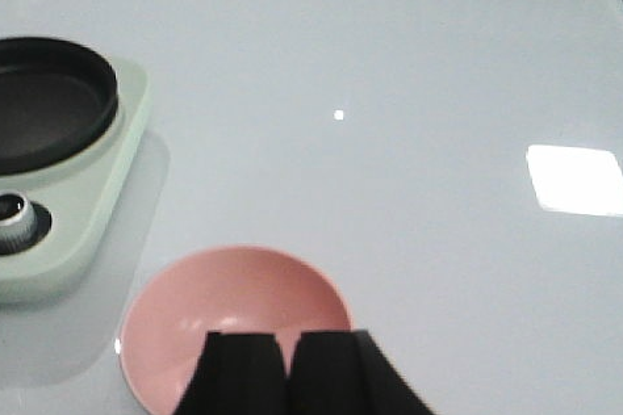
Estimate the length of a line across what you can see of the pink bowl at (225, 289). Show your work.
Real size ≈ 13.2 cm
Opposite edges: (121, 363), (324, 276)
Size in pixels = √((324 − 121)² + (363 − 276)²) = 221 px
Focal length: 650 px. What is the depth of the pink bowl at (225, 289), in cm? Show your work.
Distance = focal length × real size / size in pixels = 650 × 13.2 / 221 = 38.8 cm
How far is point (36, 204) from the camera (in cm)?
43.7
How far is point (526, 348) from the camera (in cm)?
44.1
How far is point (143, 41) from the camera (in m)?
0.692
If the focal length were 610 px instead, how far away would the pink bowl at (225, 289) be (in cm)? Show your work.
Distance = focal length × real size / size in pixels = 610 × 13.2 / 221 = 36.4 cm
